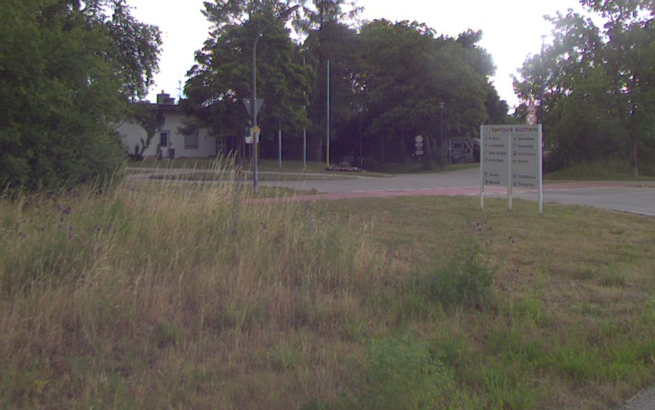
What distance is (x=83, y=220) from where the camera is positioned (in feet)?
23.2

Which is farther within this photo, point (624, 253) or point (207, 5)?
point (207, 5)

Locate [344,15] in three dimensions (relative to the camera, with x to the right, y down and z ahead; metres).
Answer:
(1.22, -13.09, 46.67)

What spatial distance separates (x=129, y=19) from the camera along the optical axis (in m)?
21.1

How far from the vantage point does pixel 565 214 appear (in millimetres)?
12768

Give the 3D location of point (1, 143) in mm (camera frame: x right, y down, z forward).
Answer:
(-5912, -1067, 11689)

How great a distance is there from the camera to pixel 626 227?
35.2 ft

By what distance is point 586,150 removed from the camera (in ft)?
118

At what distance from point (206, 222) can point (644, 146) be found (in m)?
33.4

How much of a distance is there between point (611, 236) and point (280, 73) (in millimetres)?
24244

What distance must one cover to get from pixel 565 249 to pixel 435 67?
5071 cm

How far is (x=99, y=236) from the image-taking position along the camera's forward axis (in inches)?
262

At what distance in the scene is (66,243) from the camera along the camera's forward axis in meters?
6.71

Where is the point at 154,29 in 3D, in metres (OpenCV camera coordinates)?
(-5.84, -5.67, 21.62)

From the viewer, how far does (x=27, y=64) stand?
11.4 m

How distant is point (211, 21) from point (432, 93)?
1914 centimetres

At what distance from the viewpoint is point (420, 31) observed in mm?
55977

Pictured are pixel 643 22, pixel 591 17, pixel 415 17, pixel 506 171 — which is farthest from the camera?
pixel 415 17

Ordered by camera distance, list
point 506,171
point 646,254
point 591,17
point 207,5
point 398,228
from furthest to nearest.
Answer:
point 207,5, point 591,17, point 506,171, point 398,228, point 646,254

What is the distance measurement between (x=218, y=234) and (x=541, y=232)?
15.9 feet

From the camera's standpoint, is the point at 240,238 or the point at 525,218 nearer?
the point at 240,238

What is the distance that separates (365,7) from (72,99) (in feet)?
119
